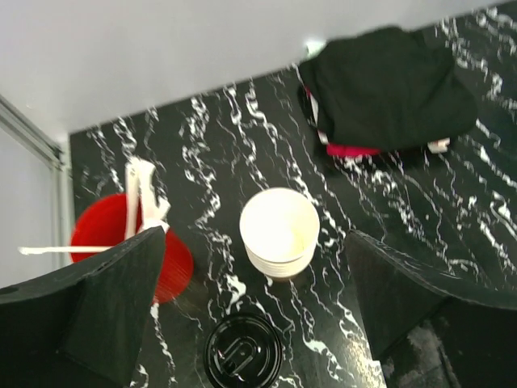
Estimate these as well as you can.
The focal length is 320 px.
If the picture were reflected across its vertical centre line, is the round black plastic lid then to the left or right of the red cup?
left

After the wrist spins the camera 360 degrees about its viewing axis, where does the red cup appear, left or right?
left

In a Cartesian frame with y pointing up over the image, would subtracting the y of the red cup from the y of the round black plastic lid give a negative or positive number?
negative

